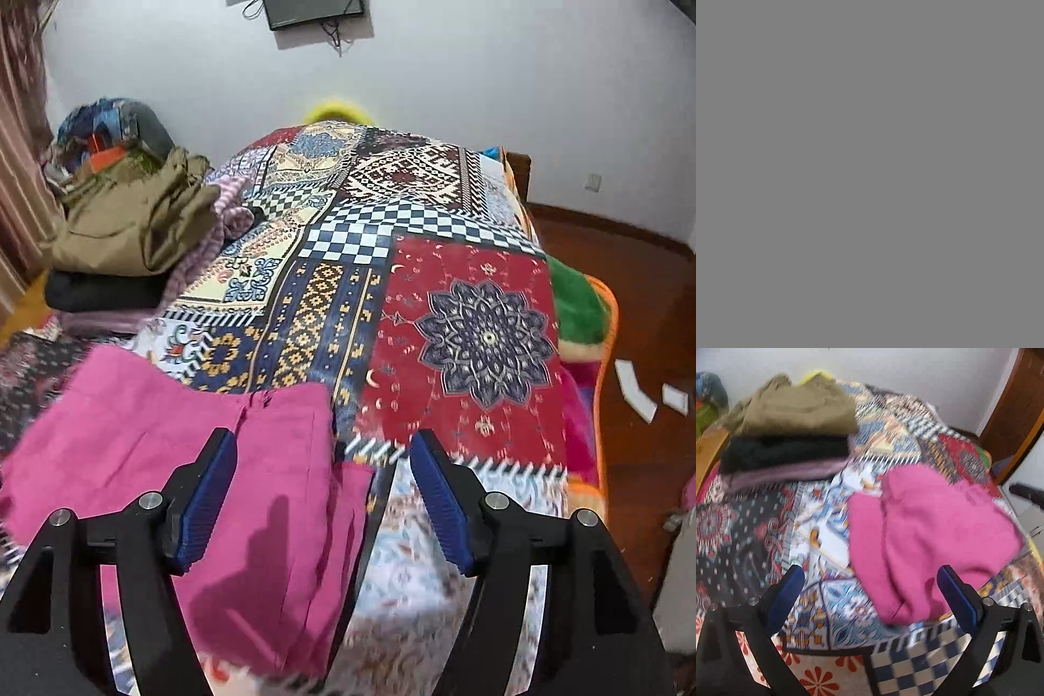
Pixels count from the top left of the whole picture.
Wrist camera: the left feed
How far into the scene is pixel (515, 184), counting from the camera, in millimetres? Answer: 642 millimetres
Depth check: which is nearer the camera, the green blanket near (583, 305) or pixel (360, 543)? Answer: pixel (360, 543)
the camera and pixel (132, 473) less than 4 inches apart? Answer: no
